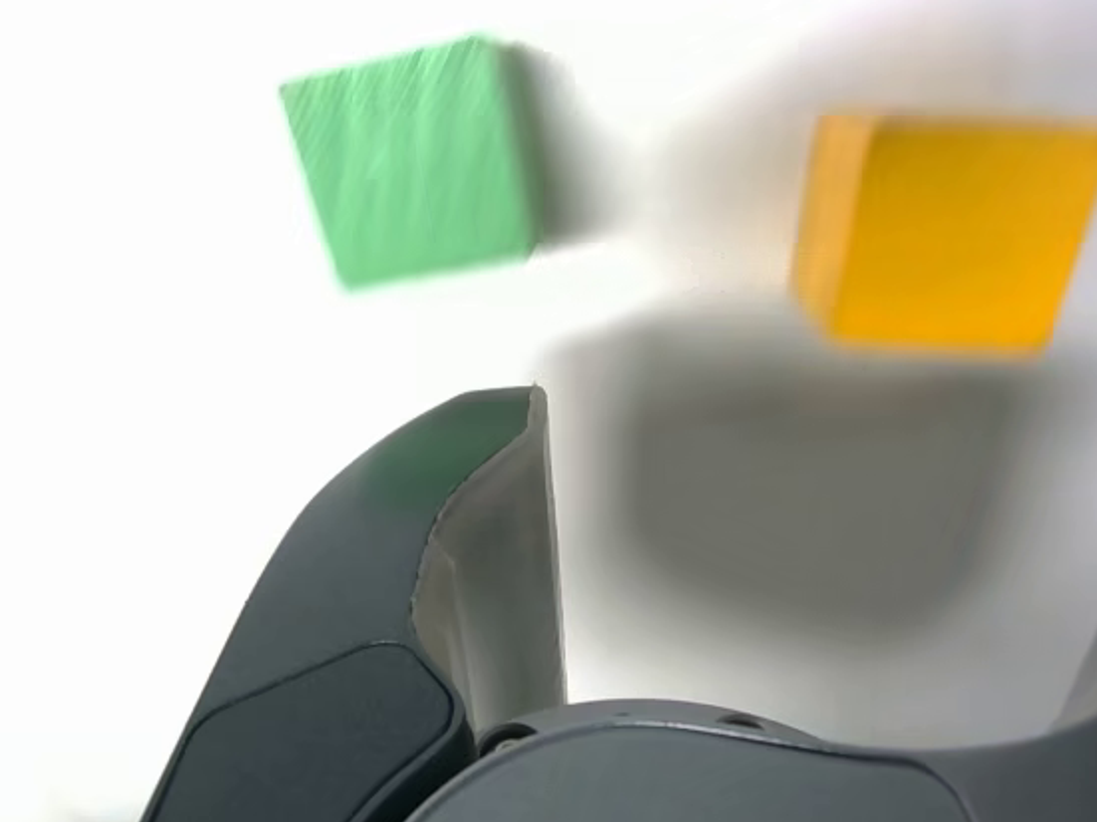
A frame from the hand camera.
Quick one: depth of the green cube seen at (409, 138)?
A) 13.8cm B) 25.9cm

A

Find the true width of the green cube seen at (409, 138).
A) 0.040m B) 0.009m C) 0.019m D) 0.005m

A

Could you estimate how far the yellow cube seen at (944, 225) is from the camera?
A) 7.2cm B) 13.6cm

B

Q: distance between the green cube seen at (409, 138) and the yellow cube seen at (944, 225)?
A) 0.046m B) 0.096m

B

